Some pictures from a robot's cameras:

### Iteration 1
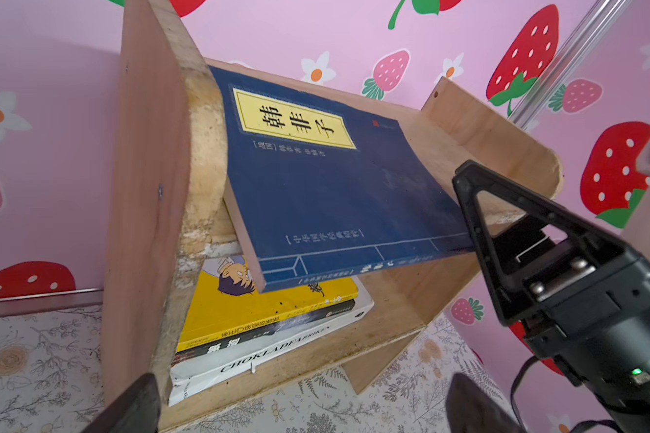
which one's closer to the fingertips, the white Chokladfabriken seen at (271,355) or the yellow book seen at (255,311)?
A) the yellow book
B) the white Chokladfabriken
A
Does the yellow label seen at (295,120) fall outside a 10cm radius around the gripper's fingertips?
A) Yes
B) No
A

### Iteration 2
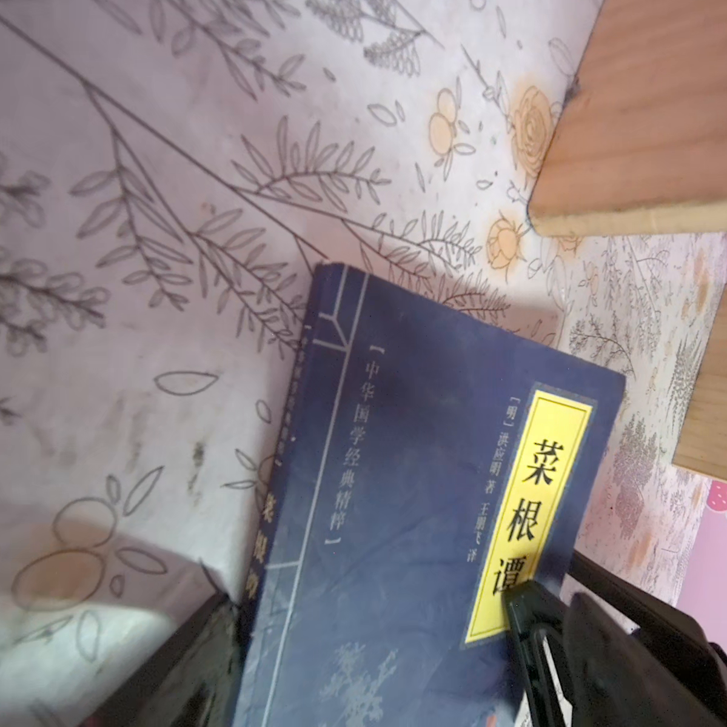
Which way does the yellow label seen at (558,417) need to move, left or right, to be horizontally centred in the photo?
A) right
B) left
B
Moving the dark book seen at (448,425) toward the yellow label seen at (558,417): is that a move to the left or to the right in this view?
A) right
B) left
A
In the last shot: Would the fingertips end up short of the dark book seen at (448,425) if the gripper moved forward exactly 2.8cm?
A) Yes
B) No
A
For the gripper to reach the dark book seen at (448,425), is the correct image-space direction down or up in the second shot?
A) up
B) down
A
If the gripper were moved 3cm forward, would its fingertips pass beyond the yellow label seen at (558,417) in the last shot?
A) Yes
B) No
B
